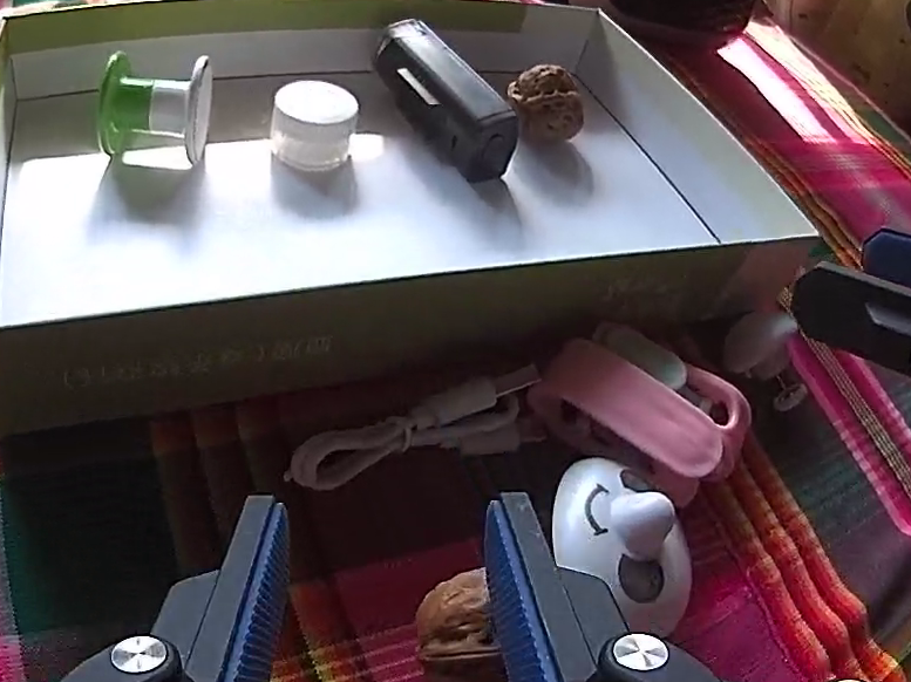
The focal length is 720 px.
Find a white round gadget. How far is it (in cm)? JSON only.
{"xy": [627, 532], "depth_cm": 13.5}
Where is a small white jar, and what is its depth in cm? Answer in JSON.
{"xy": [313, 124], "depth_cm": 21.1}
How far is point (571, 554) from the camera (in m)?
0.135
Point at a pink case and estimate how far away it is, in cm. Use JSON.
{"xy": [639, 415], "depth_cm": 15.7}
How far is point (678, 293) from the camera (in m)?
0.189
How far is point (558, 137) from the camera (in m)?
0.255
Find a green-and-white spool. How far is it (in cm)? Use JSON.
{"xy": [153, 110], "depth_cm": 19.8}
